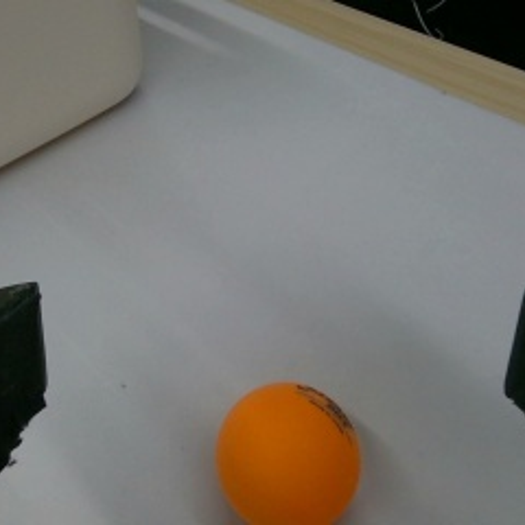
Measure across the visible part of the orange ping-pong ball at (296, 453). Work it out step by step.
True size ≈ 3.9 cm
Endpoints: (215, 453), (359, 453)
Size in pixels = 359 − 215 = 144 px
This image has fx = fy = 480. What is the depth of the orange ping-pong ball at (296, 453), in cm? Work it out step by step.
Distance from the camera = focal length × true size ÷ size in pixels = 480 × 3.9 ÷ 144 = 13.0 cm
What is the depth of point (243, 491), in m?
0.125
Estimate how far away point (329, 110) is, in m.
0.266
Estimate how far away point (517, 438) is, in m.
0.155
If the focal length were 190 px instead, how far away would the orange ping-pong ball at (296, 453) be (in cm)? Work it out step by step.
Distance from the camera = focal length × true size ÷ size in pixels = 190 × 3.9 ÷ 144 = 5.1 cm
